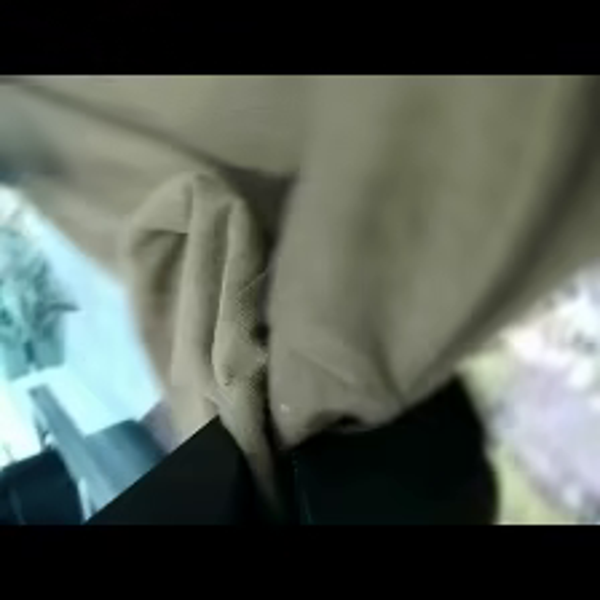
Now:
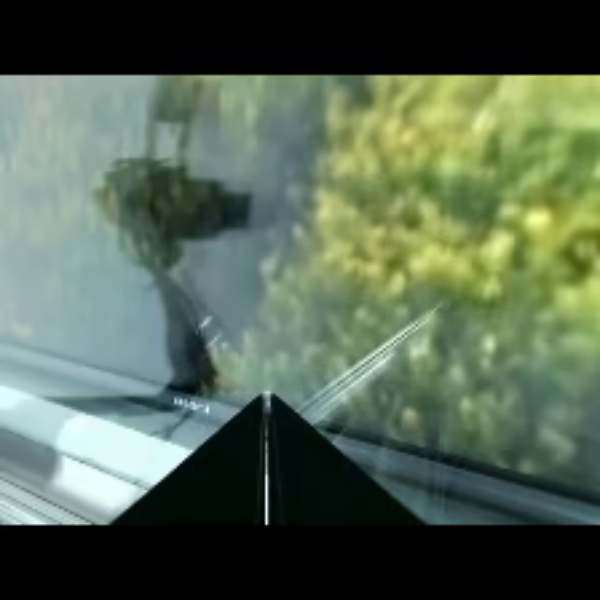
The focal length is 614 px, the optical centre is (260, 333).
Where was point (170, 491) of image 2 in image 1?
on the gripper
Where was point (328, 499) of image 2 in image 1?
on the gripper
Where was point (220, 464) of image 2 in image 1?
on the gripper
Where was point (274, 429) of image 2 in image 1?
on the gripper
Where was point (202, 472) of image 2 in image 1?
on the gripper
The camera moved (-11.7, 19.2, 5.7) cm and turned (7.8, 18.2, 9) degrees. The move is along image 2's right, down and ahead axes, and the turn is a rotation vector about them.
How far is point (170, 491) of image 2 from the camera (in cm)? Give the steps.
In image 1: it moves with the camera, so can't triangulate
Estimated depth ≈ 11.4 cm
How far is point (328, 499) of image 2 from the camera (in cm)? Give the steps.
In image 1: it moves with the camera, so can't triangulate
Estimated depth ≈ 10.7 cm
